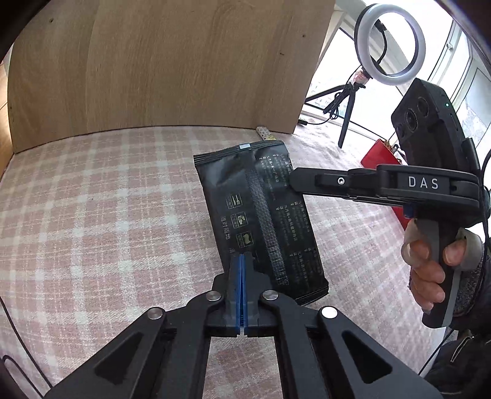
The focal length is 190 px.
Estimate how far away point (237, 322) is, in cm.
6.6
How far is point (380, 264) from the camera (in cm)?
22.4
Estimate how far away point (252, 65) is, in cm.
23.1
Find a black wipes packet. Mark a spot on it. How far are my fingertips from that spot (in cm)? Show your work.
Where the fingertips would meet: pixel (242, 257), depth ≈ 13.1 cm
Black wipes packet: pixel (258, 215), depth ≈ 13.8 cm
Forward = object depth - fingertip depth = 13.8 - 13.1 = 0.7 cm
Right of the fingertips ≈ 1.2 cm
Down from the fingertips ≈ -3.0 cm
Distance = √(forward² + right² + down²) = √(0.7² + 1.2² + (-3.0)²) = 3.3 cm
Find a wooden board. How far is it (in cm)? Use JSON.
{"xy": [121, 85], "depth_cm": 17.4}
